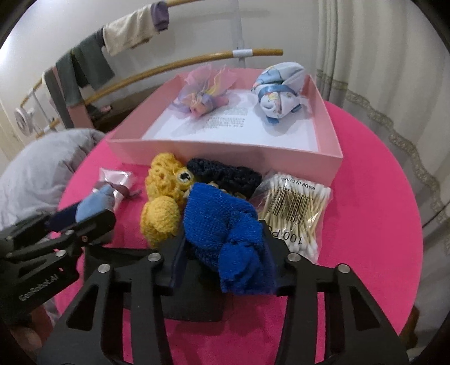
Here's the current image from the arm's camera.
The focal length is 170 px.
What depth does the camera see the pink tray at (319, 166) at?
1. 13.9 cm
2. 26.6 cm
1
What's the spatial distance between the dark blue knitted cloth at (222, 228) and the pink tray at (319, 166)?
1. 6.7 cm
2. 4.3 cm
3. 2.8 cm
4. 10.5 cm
4
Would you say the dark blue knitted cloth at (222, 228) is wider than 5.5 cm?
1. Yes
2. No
2
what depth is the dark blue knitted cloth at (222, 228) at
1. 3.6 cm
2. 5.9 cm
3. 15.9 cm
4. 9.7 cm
4
